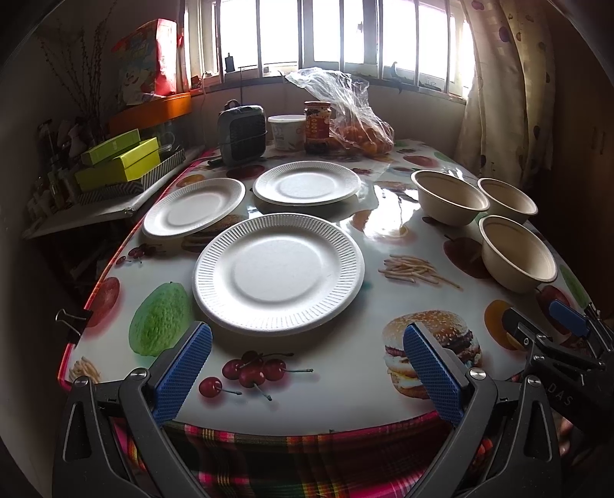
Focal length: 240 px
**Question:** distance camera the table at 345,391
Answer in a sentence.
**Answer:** The distance from the camera to the table at 345,391 is 5.8 inches.

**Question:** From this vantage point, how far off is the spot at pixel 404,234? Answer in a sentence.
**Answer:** The spot at pixel 404,234 lies at roughly 11.2 inches from the camera.

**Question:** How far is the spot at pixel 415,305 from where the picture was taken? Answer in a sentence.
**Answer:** The spot at pixel 415,305 sits 7.9 inches from the camera.

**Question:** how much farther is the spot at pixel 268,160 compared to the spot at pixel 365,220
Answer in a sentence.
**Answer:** Measured from the camera, the spot at pixel 268,160 sits behind the spot at pixel 365,220 by 8.1 inches.

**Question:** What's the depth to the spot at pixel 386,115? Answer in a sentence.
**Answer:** Relative to the camera, the spot at pixel 386,115 sits at a depth of 27.1 inches.

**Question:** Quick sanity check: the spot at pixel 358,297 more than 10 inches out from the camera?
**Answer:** No

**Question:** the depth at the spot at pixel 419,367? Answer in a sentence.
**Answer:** From where the picture was taken, the spot at pixel 419,367 is about 3.5 inches away.

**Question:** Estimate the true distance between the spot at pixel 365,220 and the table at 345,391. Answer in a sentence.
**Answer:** distance from the spot at pixel 365,220 to the table at 345,391 is roughly 8.8 inches

